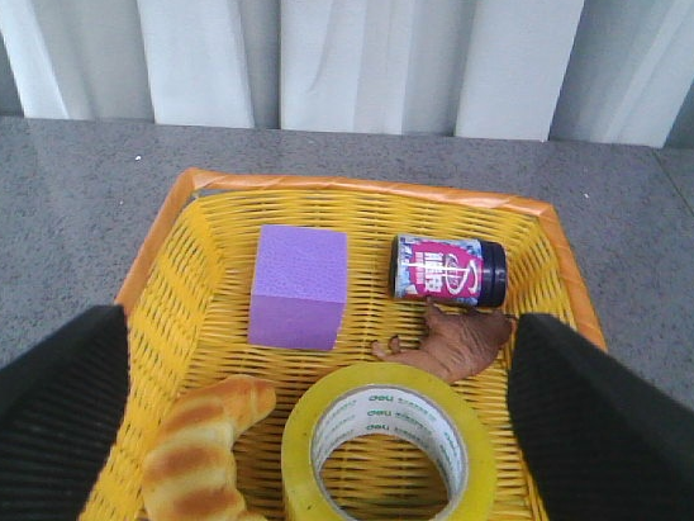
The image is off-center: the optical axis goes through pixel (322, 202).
Where in 3D space is the brown toy animal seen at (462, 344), relative to the camera? Use the camera axes x right, y up, z backward and give the answer in millimetres.
Answer: (91, -92, -406)
What would the coordinates of the croissant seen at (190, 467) be in the camera's reference frame (x right, y up, z backward), in millimetres?
Answer: (-68, -136, -323)
Give the small jar's coordinates in the camera frame, in millimetres, with axes x right, y up, z backward.
Answer: (87, -48, -439)
